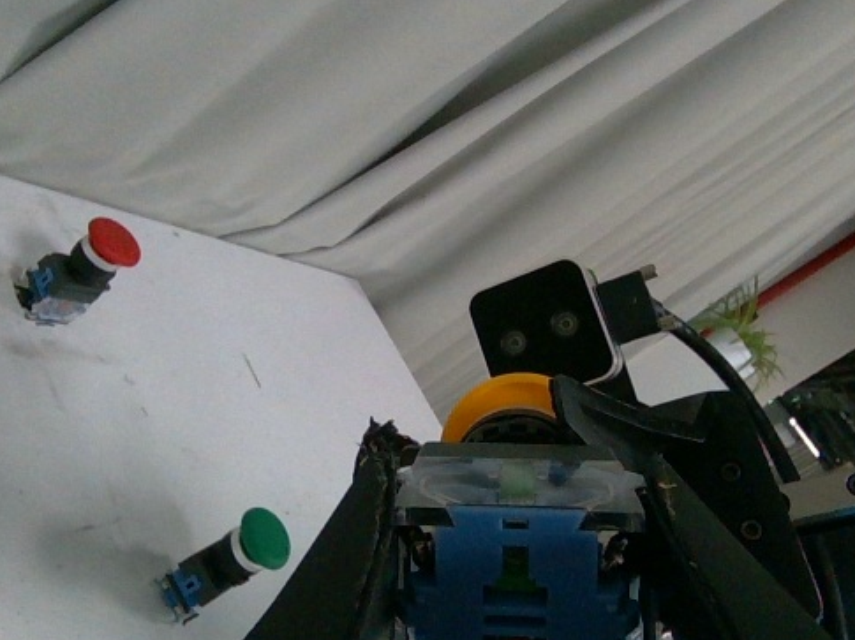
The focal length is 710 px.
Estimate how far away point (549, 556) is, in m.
0.08
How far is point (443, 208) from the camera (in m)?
0.86
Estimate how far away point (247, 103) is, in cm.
54.6
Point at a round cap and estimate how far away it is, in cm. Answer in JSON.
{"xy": [265, 542], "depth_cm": 40.9}
